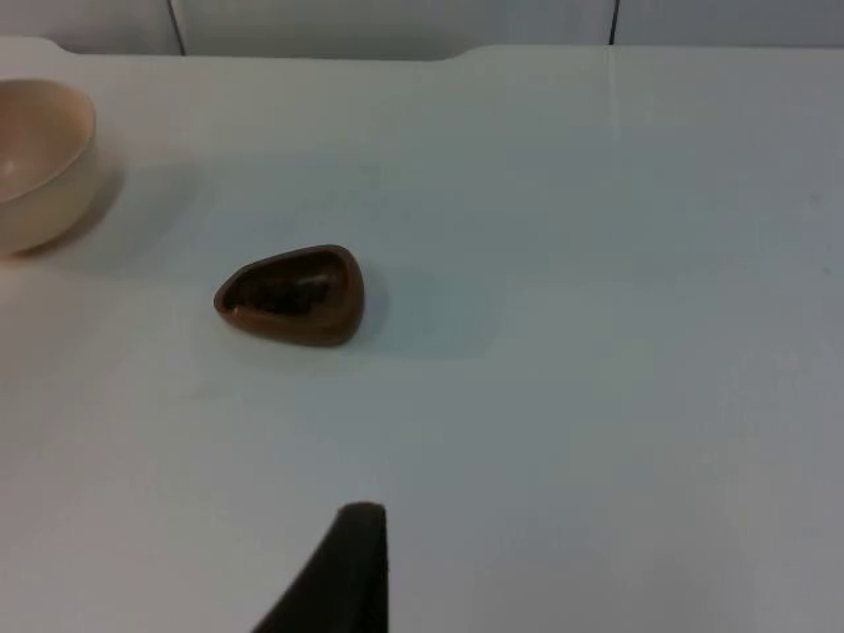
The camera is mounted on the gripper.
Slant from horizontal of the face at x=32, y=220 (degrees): 73
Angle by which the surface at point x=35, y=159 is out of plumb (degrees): 40
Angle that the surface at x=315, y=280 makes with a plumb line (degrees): 61
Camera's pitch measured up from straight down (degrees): 42
